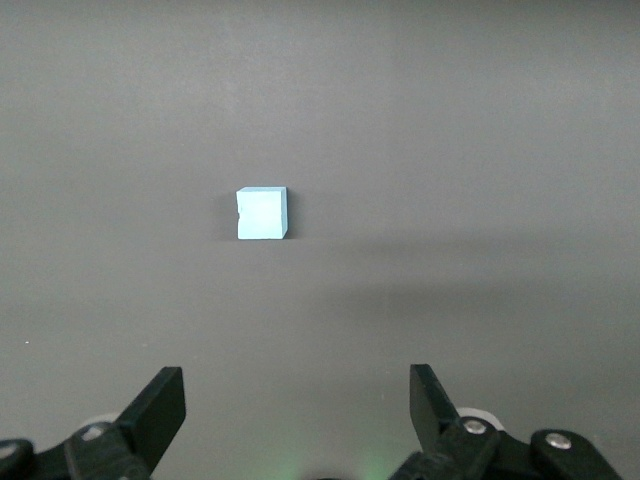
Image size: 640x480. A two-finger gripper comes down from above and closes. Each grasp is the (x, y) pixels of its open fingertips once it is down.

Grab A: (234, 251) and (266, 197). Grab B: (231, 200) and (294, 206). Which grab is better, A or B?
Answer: B

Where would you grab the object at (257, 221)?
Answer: [[235, 211], [291, 211]]

